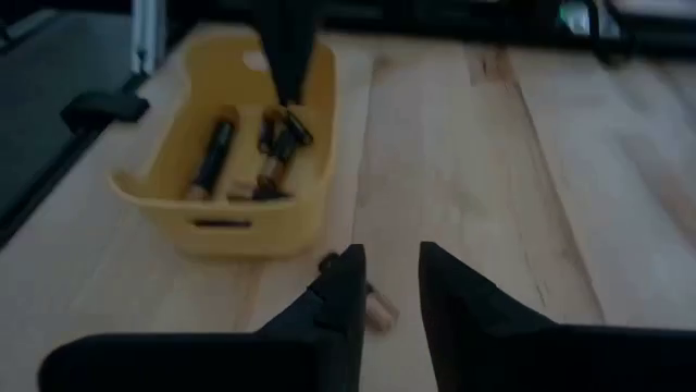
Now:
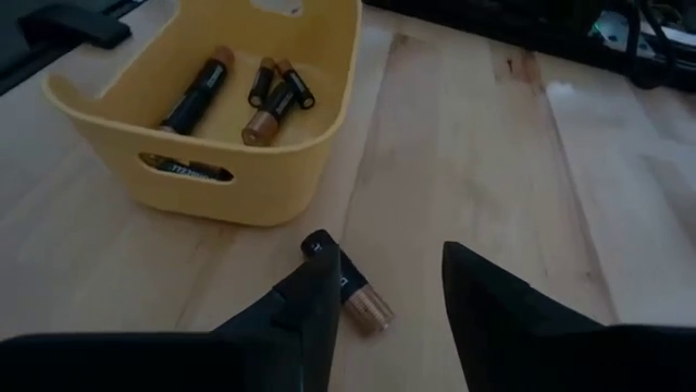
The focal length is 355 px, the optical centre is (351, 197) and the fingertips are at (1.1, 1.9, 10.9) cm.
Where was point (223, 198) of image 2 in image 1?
[251, 241]
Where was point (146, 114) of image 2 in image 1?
[179, 179]
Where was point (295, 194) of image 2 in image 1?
[305, 226]
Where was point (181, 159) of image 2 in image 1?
[216, 219]
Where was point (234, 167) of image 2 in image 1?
[256, 218]
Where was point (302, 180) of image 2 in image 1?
[310, 216]
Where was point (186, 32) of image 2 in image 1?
[197, 101]
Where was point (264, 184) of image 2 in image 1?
[281, 226]
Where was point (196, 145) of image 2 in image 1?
[229, 210]
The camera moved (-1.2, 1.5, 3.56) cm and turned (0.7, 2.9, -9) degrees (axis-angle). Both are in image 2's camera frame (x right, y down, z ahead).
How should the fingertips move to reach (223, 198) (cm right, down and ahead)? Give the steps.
Same point in image 1: (251, 241)
Lens distortion: small
Corrected for the turn = (251, 241) rotated by (-0.7, -2.9, 9) degrees = (225, 228)
Disparity in y = 228 - 198 = 30 px
Pixels from centre = 228 - 197 = 31 px
Depth = (focal length * move down - pixels from centre * move ahead) / disparity = (355 * 1.5 - 31 * 3.56) / 30 = (532.5 - 110.36) / 30 = 422.14 / 30 = 14.1 cm
Right of the camera = (x - centre x) * depth / focal length = (223 - 351) * 14.1 / 355 = -5.1 cm
Down from the camera = (y - centre y) * depth / focal length = (198 - 197) * 14.1 / 355 = 0.0 cm
From the fingertips = (right, down, depth) - fingertips = (-5.1, 0.0, 14.1) - (1.1, 1.9, 10.9) = (-6.2, -1.9, 3.2) cm
Is that point where the fingertips would close? no
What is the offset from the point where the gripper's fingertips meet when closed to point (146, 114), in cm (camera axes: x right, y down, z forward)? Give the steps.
Same point in image 1: (179, 179)
Lens distortion: small
Corrected for the turn = (179, 179) rotated by (-0.7, -2.9, 9) degrees = (161, 154)
Disparity in y = 154 - 114 = 40 px
Pixels from centre = 154 - 197 = -43 px
Depth = (focal length * move down - pixels from centre * move ahead) / disparity = (355 * 1.5 - (-43) * 3.56) / 40 = (532.5 - (-153.08)) / 40 = 685.58 / 40 = 17.1 cm
Right of the camera = (x - centre x) * depth / focal length = (146 - 351) * 17.1 / 355 = -9.9 cm
Down from the camera = (y - centre y) * depth / focal length = (114 - 197) * 17.1 / 355 = -4.0 cm
From the fingertips = (right, down, depth) - fingertips = (-9.9, -4.0, 17.1) - (1.1, 1.9, 10.9) = (-11.0, -5.9, 6.2) cm
Is that point where the fingertips would close? no
